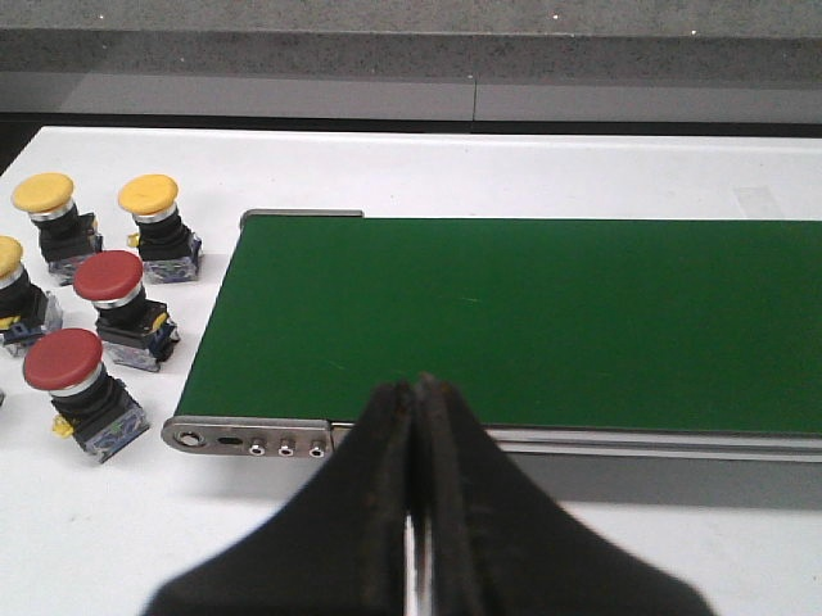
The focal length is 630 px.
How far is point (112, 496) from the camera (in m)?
0.347
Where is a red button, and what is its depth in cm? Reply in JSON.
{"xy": [61, 359], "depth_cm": 31.9}
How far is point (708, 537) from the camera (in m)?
0.324
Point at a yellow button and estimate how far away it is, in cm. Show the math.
Position in the image: (147, 195)
Edge pixels: (118, 195), (176, 195)
Apparent size = 176 - 118 = 58 px
True size ≈ 3.7 cm
Depth = focal length * true size / apparent size = 630 * 3.7 / 58 = 40.2 cm
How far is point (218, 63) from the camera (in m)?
0.550
